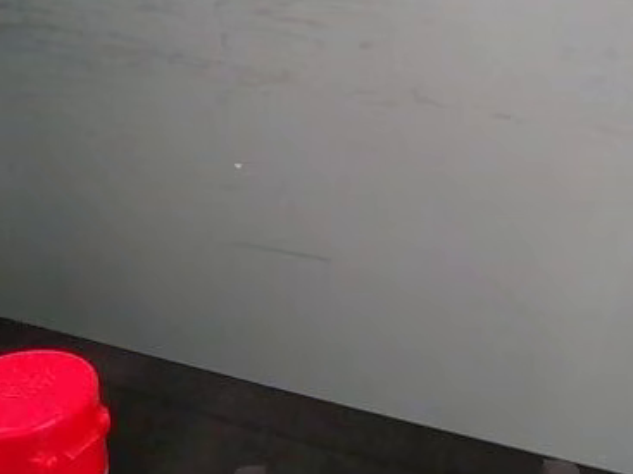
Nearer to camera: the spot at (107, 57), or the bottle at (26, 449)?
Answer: bottle at (26, 449)
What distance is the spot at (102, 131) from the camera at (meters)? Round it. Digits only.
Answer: 0.77
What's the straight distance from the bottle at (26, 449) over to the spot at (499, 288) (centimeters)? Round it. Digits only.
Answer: 60
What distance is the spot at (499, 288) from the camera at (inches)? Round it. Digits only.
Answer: 26
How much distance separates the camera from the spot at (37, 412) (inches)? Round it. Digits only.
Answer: 5
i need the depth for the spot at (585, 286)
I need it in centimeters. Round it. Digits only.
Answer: 64
